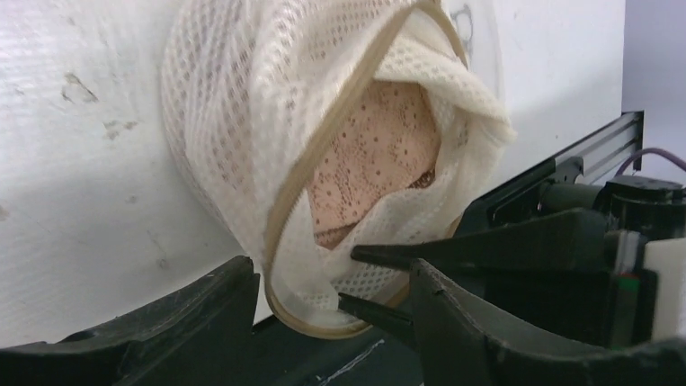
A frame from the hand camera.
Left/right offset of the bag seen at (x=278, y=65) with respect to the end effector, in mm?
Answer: My estimate is 18 millimeters to the left.
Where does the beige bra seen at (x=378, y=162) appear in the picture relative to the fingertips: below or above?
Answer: The beige bra seen at (x=378, y=162) appears above the fingertips in the picture.
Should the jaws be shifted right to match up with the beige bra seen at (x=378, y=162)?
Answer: Yes
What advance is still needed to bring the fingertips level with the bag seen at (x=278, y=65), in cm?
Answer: Estimated 4.6 centimeters.
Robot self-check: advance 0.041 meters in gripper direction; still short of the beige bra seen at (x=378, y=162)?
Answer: Yes
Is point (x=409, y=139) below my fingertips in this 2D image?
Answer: No.
